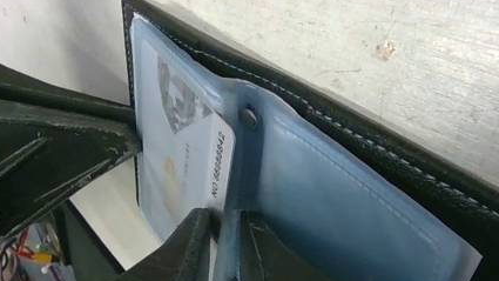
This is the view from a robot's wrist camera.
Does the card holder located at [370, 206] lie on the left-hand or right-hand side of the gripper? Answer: right
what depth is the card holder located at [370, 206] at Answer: 98 millimetres
